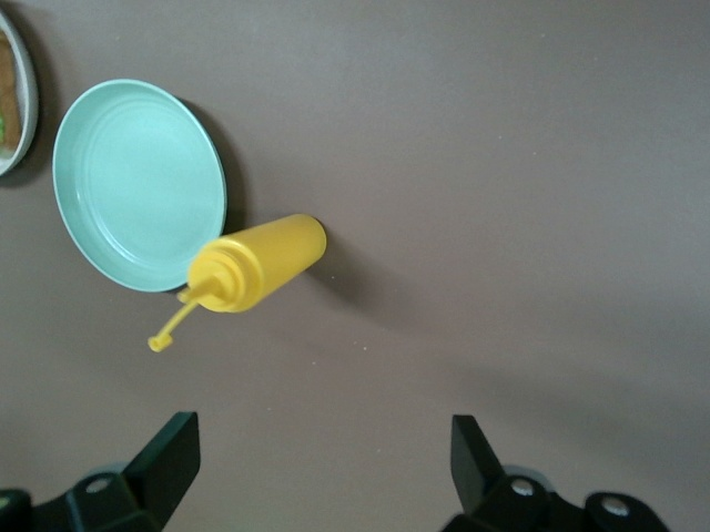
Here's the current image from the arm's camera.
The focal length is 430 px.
Operator: The point at (123, 71) and the point at (539, 282): which is further from the camera?
Robot: point at (123, 71)
Operator: What is the distance between the camera and the point at (8, 247)? Measure in inches. Leave out the unit.
Robot: 20
Operator: Find a mint-green plate. Give the pixel, then the depth in inches. If it isn't there, say None.
Robot: (134, 183), 17 inches
Operator: From where this photo was taken, how far away is the yellow bottle? Measure in inches. Leave out the unit. If it isn't there, say None.
Robot: 10
